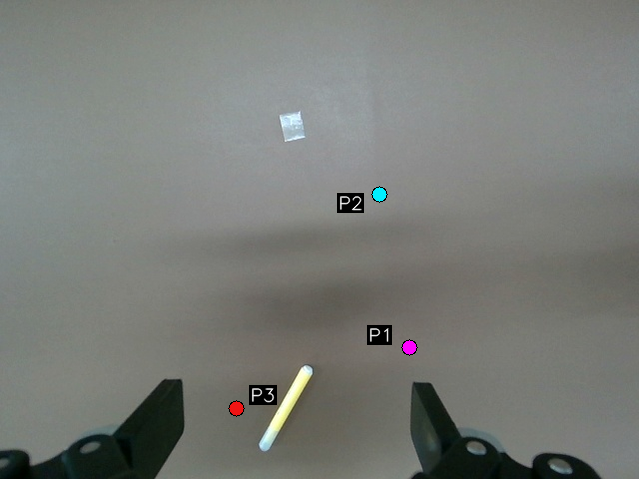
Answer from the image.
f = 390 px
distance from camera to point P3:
0.515 metres
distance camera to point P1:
0.495 metres
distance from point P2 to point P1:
0.202 metres
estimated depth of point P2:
0.450 metres
